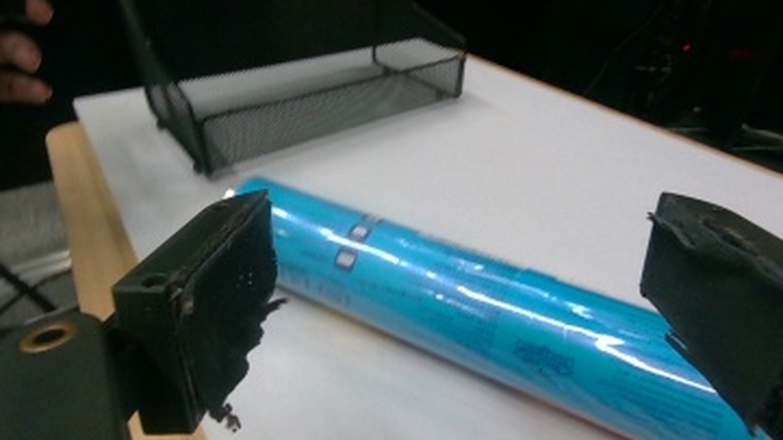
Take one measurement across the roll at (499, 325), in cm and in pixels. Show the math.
Physical size ≈ 5.7 cm
Opposite edges: (479, 374), (524, 268)
Size in pixels = √((524 − 479)² + (374 − 268)²) = 115 px
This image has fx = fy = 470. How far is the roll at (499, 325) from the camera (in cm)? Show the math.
Distance from the camera = focal length × physical size / size in pixels = 470 × 5.7 / 115 = 23.3 cm
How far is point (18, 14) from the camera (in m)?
0.30
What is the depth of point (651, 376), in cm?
19.3
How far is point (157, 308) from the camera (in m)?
0.06
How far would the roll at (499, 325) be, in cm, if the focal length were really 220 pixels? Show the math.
Distance from the camera = focal length × physical size / size in pixels = 220 × 5.7 / 115 = 10.9 cm
